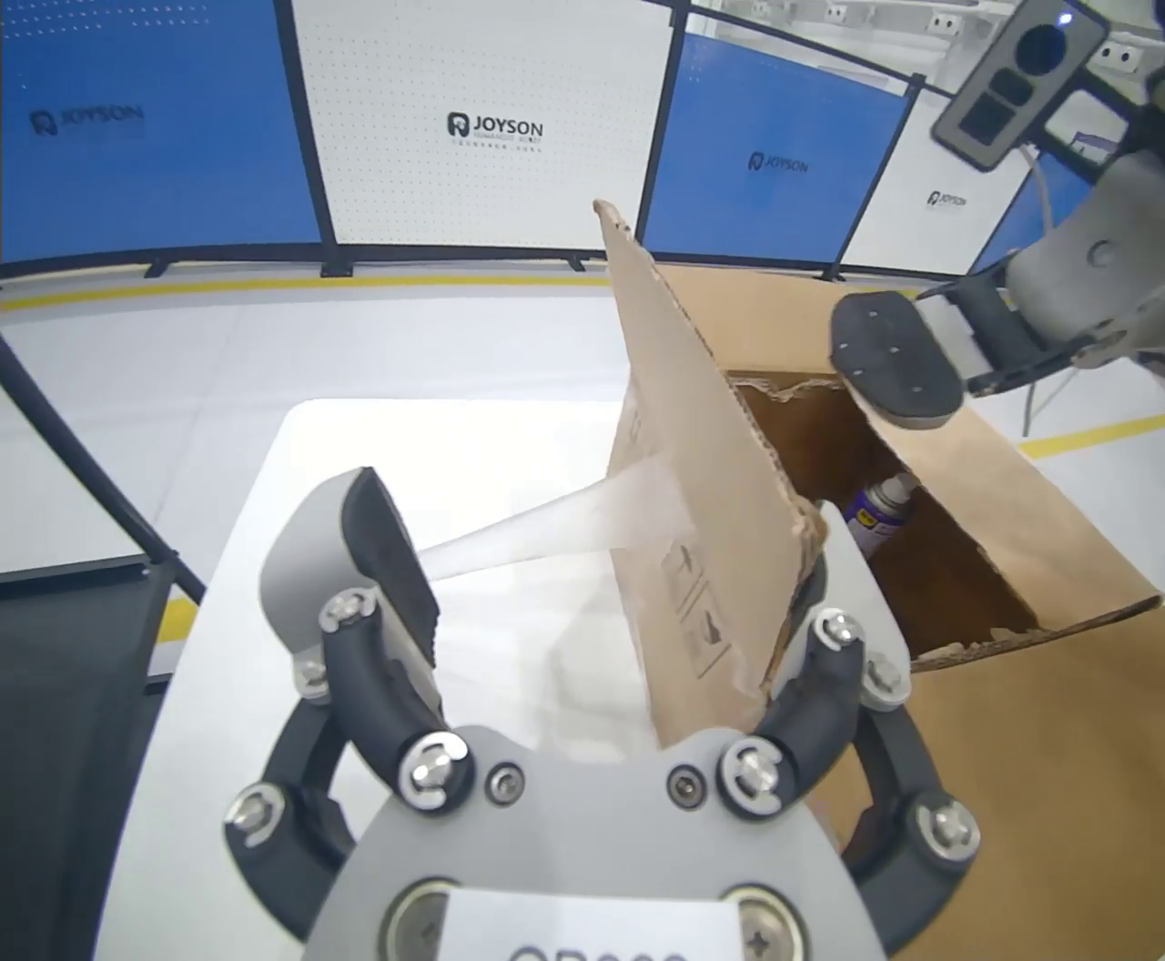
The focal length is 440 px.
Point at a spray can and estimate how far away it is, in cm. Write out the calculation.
Position in the image: (877, 512)
Endpoints: (860, 490), (899, 527)
Span in the image = √((899 − 860)² + (527 − 490)²) = 54 px
Real span ≈ 4.3 cm
Depth = focal length × real span ÷ span in the image = 440 × 4.3 ÷ 54 = 35.0 cm
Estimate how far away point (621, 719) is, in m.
0.31
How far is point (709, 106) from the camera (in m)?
1.81
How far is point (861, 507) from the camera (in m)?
0.37
